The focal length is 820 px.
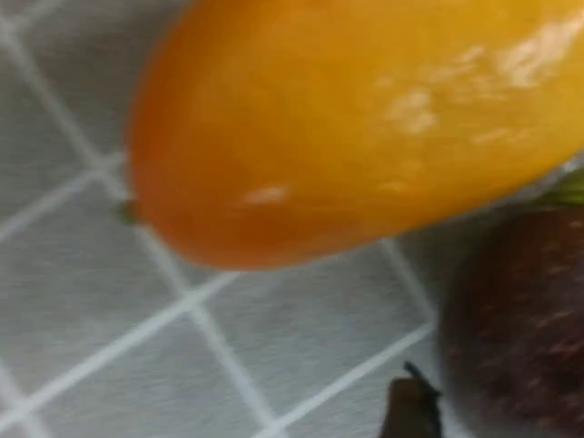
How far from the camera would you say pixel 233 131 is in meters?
0.141

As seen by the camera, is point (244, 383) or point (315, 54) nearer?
point (315, 54)

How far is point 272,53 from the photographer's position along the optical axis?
140 millimetres

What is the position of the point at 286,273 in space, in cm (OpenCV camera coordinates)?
(-0.1, 1.3, 20.3)

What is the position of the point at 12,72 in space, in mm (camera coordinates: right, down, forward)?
(-67, -35, 203)

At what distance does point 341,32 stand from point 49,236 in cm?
10.0

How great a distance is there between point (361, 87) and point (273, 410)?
0.098 m

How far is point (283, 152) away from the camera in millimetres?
141

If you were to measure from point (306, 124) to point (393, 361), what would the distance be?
0.282 feet

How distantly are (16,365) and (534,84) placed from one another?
0.140m

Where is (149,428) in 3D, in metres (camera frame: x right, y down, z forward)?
(-0.035, 0.052, 0.205)

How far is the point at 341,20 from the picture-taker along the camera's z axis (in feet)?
0.455

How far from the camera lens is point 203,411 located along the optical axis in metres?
0.205

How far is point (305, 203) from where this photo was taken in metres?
0.145

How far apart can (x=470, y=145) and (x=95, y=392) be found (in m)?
0.115

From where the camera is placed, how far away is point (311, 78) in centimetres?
13.9

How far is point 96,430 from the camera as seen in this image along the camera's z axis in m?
0.206

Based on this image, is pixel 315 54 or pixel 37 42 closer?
pixel 315 54

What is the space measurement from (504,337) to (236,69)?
2.71 inches

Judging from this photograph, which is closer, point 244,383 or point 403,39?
point 403,39

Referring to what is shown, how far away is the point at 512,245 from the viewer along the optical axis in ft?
0.520
